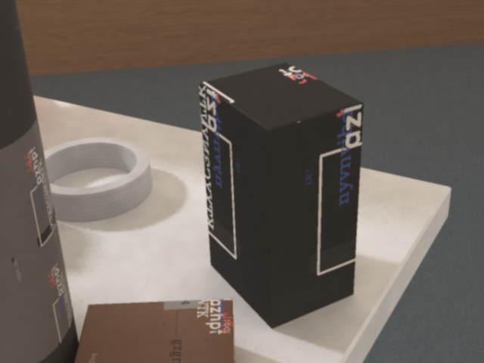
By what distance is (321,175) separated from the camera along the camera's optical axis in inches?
15.86

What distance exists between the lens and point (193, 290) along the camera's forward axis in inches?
18.50

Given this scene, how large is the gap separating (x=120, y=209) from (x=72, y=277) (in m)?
0.08

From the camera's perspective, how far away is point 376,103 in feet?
9.62

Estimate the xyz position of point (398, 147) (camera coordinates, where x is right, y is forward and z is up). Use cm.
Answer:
(55.1, 258.7, 11.9)

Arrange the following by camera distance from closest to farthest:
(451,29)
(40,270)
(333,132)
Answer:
(40,270) < (333,132) < (451,29)

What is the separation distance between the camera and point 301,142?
1.264 ft

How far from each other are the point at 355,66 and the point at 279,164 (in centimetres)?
299.4

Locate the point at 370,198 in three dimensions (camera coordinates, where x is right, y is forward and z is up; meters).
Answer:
(0.099, 0.563, -0.013)

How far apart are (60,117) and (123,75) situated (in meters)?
2.64

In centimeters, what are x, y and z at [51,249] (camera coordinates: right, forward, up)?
(-9.2, 35.2, -3.2)

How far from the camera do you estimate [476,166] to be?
2.45 m

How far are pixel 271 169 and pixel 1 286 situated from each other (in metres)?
0.14

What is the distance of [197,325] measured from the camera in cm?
38.7

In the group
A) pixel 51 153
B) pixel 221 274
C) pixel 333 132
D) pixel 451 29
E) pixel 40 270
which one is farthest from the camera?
pixel 451 29

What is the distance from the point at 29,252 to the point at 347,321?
0.649 feet

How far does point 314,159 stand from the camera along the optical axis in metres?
0.40

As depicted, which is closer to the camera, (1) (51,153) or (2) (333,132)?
(2) (333,132)

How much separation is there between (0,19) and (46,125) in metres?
0.42

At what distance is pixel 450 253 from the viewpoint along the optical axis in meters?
2.02

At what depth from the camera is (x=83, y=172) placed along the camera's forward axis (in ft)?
2.02

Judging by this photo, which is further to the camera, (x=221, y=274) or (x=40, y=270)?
(x=221, y=274)
